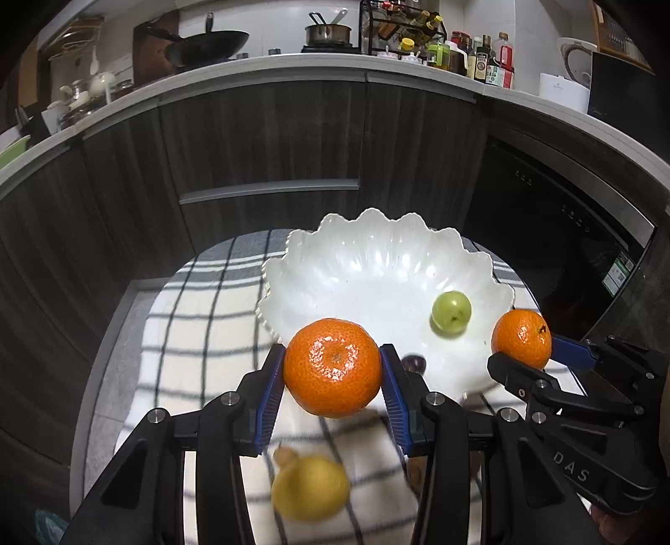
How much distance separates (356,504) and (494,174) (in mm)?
852

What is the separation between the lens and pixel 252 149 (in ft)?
2.110

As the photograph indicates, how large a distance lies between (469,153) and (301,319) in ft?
2.629

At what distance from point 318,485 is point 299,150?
750 millimetres

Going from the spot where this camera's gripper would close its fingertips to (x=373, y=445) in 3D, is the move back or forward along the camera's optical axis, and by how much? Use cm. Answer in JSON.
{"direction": "forward", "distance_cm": 7.3}

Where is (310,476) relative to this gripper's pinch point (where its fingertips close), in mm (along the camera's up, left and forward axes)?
(-97, 15, 11)

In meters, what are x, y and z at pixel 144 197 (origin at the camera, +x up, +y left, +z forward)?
(0.298, 0.637, 0.667)

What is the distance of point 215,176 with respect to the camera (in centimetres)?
67.9

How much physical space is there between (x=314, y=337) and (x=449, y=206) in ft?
2.980

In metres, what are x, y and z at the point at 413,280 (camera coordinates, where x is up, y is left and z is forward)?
(0.007, -0.113, 0.349)

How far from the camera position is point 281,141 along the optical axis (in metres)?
0.638

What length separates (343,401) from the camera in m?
0.096

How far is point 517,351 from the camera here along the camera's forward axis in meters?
0.122

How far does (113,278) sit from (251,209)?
0.671 m

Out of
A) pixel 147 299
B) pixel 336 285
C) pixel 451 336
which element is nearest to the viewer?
pixel 451 336

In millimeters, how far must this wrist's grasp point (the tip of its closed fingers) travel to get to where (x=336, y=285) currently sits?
210

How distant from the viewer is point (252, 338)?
0.285m

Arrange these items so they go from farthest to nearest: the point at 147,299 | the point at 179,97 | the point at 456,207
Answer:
the point at 147,299 > the point at 456,207 > the point at 179,97

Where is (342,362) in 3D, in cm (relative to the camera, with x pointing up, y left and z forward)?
(-3.1, -0.4, 10.1)

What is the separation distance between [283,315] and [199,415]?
0.621 ft

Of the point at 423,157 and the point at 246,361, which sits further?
the point at 423,157

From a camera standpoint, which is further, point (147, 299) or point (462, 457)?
point (147, 299)

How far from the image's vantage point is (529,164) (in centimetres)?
46.8

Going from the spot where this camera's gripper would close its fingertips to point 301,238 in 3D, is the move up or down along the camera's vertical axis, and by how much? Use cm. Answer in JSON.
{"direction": "up", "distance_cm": 9.4}

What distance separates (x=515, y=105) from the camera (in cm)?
43.2

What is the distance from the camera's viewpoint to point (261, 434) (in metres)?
0.068

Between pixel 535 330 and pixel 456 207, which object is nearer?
pixel 535 330
